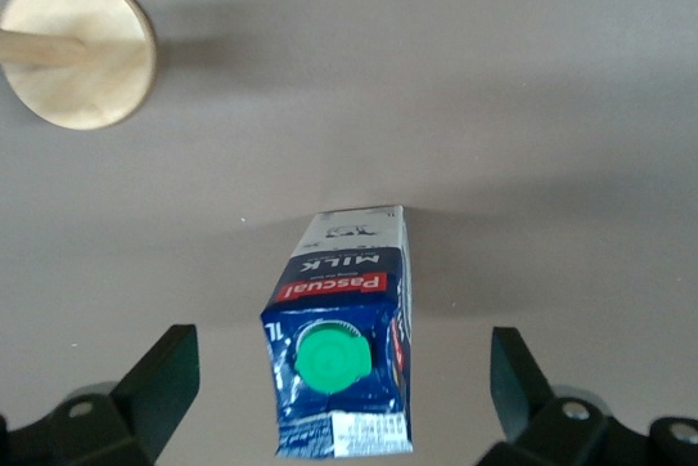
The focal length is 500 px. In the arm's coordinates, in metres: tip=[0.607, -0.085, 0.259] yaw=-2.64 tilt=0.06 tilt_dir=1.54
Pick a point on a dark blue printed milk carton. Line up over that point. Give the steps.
Dark blue printed milk carton: at (336, 317)
Spot straight below the gripper: (373, 197)
Offset right in the picture ≈ -0.011 m
Offset up in the picture ≈ -0.019 m
Picture right, in the arm's axes = (cos(yaw), sin(yaw)) = (cos(-2.64), sin(-2.64)) = (-0.877, -0.481)
Picture up, in the arm's axes = (-sin(yaw), cos(yaw)) = (0.481, -0.877)
Move = offset right × picture right + offset up × picture up = -0.011 × (-0.877, -0.481) + (-0.019) × (0.481, -0.877) = (0.001, 0.022) m
New position = tip + move = (0.607, -0.085) + (0.001, 0.022) = (0.608, -0.063) m
Length of the move = √(0.001² + 0.022²) = 0.022 m
Lined up before the move (within 0.02 m)? 0.022 ≥ 0.02, so no
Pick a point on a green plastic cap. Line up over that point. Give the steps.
Green plastic cap: at (333, 352)
Spot straight below the gripper: (373, 197)
Offset right in the picture ≈ -0.012 m
Offset up in the picture ≈ -0.034 m
Picture right, in the arm's axes = (cos(yaw), sin(yaw)) = (cos(-2.64), sin(-2.64)) = (-0.877, -0.481)
Picture up, in the arm's axes = (-sin(yaw), cos(yaw)) = (0.481, -0.877)
Move = offset right × picture right + offset up × picture up = -0.012 × (-0.877, -0.481) + (-0.034) × (0.481, -0.877) = (-0.006, 0.036) m
New position = tip + move = (0.607, -0.085) + (-0.006, 0.036) = (0.601, -0.049) m
Length of the move = √((-0.006)² + 0.036²) = 0.036 m
Lined up before the move (within 0.02 m)? 0.036 ≥ 0.02, so no
